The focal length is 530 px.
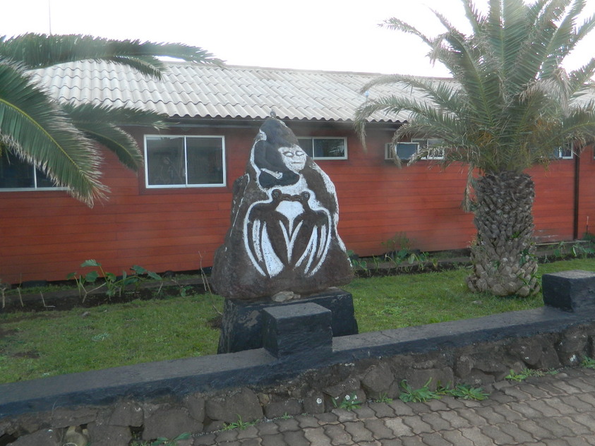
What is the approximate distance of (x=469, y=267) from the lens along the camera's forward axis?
947 centimetres

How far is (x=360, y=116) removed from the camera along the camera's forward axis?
7441mm

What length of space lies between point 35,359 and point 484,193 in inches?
219

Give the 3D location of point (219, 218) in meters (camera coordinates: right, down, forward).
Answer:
(-1.38, -0.08, 9.38)

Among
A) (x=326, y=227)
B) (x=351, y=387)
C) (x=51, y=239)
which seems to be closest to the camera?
(x=351, y=387)

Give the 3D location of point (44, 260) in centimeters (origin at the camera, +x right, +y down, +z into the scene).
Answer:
(-402, 60, 853)

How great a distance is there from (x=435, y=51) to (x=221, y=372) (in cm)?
441

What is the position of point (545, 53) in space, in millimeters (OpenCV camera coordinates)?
(2946, -2013, 6143)

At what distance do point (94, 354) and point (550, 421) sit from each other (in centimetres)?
413

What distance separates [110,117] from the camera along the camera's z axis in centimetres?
701

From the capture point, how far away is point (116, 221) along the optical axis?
8832 mm

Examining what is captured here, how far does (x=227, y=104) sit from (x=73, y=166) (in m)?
5.53

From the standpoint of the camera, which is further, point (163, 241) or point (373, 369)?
point (163, 241)

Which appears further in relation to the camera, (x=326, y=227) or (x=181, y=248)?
(x=181, y=248)

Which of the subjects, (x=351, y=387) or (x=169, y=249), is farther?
(x=169, y=249)

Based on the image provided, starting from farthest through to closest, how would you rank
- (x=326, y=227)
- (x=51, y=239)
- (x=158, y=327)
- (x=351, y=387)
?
1. (x=51, y=239)
2. (x=158, y=327)
3. (x=326, y=227)
4. (x=351, y=387)

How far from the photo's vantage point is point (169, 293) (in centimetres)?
803

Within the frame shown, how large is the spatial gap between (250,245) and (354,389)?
4.75ft

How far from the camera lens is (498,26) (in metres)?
6.42

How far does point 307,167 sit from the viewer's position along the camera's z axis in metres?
4.68

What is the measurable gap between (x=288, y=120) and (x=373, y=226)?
272 centimetres

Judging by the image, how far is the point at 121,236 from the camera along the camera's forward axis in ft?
29.1

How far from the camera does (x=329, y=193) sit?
472cm
